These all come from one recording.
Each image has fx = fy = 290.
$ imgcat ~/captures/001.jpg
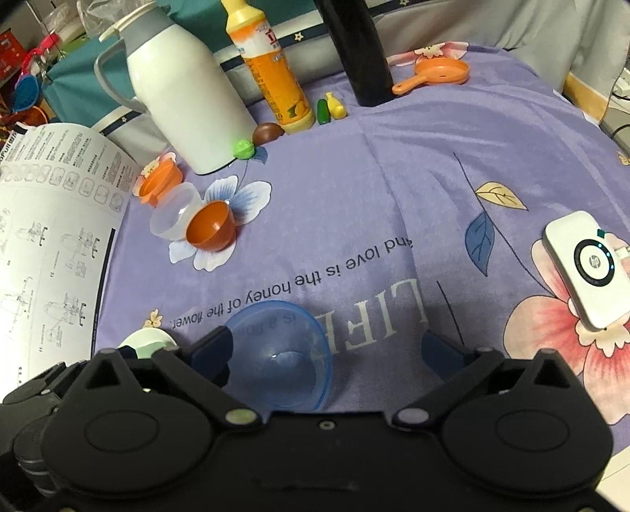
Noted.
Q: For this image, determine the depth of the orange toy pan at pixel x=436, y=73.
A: about 39 cm
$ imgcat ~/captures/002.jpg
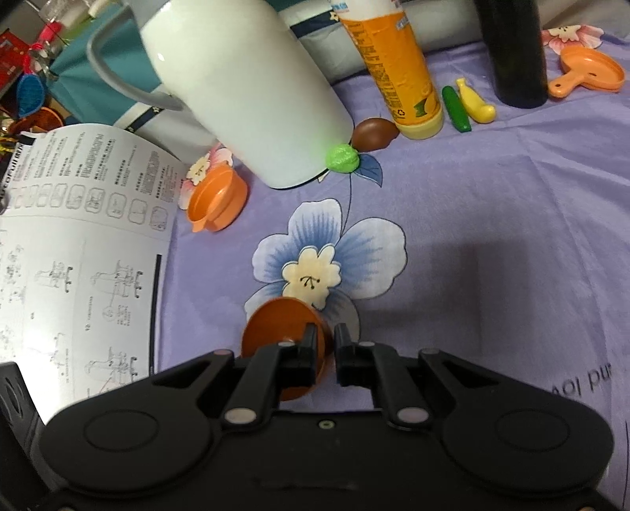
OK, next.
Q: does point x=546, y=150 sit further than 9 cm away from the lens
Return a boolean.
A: true
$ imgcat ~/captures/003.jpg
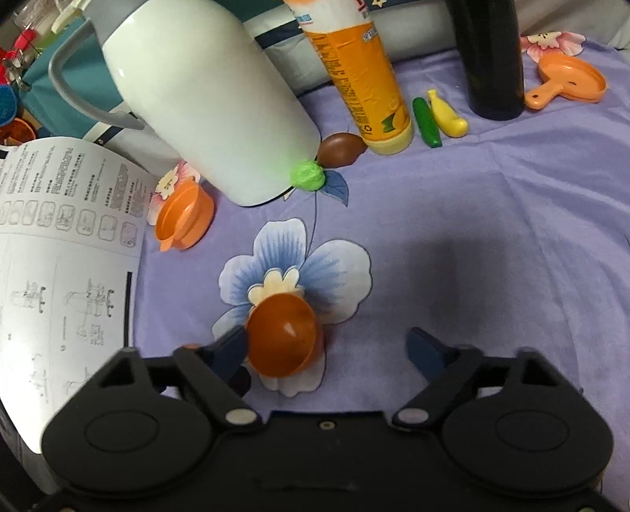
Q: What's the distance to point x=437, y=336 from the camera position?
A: about 20 cm
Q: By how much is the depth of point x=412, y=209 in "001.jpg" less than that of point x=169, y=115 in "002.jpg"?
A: 17 cm
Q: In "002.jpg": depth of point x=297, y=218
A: about 32 cm
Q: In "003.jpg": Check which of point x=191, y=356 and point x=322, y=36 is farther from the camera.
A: point x=322, y=36
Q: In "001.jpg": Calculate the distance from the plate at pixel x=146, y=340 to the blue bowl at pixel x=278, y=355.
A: about 18 cm
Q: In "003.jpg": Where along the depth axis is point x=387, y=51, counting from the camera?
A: about 28 cm
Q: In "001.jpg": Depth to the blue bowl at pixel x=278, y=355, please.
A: about 25 cm
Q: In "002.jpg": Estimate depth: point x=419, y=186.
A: about 26 cm
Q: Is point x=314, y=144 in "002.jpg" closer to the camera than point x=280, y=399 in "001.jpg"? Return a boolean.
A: false
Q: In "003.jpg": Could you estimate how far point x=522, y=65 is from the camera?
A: about 19 cm
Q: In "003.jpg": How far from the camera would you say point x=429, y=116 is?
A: about 26 cm
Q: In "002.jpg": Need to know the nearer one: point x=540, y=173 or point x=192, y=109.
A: point x=540, y=173
